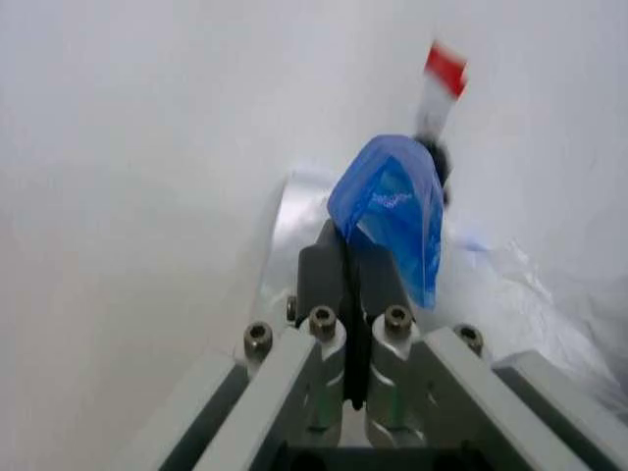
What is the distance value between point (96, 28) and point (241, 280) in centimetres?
26.0

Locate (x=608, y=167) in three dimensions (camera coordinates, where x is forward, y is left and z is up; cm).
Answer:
(47.3, -44.3, 7.9)

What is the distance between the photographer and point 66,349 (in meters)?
0.411

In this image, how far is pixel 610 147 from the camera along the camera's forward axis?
0.464 m

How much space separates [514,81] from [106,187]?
517mm

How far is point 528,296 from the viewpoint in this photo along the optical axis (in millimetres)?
512

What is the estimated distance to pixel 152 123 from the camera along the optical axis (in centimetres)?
35.8

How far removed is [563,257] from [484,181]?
0.189 m

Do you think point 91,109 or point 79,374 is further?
point 79,374

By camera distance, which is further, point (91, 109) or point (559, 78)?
point (559, 78)

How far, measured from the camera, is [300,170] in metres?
0.398

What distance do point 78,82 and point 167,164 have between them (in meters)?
0.105

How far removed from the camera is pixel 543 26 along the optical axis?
401 mm

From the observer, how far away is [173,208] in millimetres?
386

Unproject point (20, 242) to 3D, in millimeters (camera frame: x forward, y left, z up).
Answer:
(369, 338, -5)

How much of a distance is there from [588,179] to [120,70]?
63.6 centimetres

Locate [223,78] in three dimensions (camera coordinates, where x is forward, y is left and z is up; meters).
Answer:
(0.358, 0.099, 0.135)

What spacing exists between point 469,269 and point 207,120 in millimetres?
366

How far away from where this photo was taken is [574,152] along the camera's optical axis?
1.497 ft

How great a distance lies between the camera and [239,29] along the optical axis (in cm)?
34.9

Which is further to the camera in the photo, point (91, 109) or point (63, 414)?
point (63, 414)
